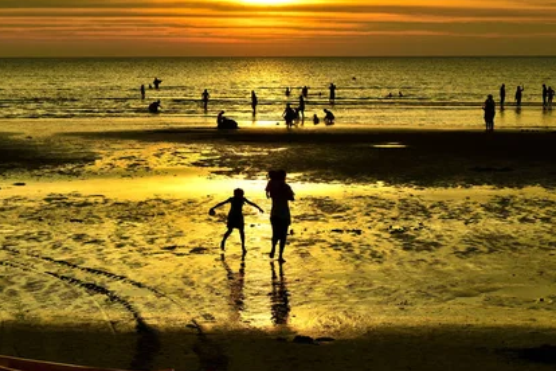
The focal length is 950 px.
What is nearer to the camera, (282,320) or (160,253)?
(282,320)

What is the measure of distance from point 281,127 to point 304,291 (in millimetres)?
44247

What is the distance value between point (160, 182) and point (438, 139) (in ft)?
68.7

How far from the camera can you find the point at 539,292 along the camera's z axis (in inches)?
659

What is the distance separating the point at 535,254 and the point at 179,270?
7385mm

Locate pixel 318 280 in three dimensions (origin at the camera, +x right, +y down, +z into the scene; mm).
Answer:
(749, 1736, 17509)

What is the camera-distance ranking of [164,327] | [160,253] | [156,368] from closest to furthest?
[156,368] → [164,327] → [160,253]

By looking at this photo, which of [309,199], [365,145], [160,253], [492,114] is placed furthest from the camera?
[492,114]

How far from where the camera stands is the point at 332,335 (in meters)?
13.9

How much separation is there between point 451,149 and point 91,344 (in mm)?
31942

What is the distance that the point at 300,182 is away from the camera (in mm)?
32259

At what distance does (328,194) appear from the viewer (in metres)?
29.1

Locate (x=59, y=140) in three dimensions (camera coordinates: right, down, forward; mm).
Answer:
(-11199, -2312, 48490)

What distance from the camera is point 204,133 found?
176 ft

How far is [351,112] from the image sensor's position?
78731mm

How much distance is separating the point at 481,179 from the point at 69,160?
1653 cm

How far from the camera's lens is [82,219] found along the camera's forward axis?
2405 centimetres

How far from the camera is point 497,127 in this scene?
2322 inches

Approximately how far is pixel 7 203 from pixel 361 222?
10.3 meters

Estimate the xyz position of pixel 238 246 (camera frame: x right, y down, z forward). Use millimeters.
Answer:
(-869, 1341, 20878)

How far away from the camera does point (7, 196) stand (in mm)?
28230

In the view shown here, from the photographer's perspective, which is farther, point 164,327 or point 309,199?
point 309,199

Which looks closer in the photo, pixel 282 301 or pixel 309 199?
pixel 282 301
